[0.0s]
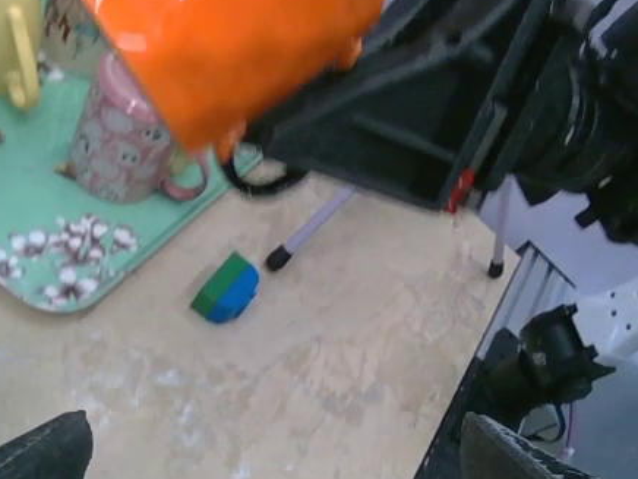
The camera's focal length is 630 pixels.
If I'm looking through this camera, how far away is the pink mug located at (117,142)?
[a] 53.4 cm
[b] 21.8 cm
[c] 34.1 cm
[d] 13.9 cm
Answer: a
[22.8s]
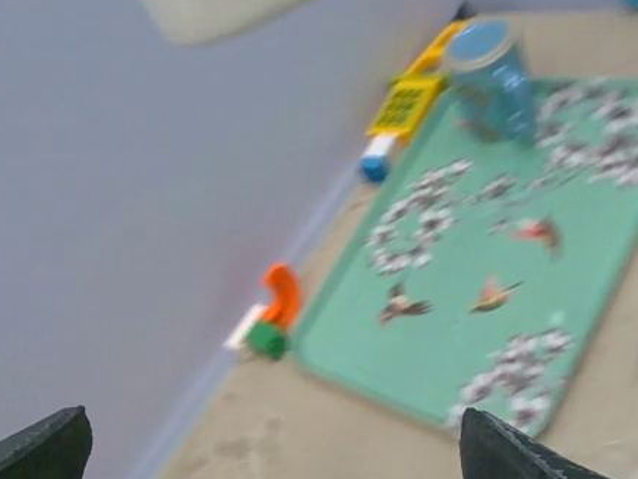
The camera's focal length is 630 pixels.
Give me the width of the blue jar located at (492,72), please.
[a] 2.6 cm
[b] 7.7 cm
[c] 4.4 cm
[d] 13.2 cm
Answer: b
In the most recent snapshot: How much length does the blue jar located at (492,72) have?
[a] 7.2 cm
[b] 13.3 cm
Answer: b
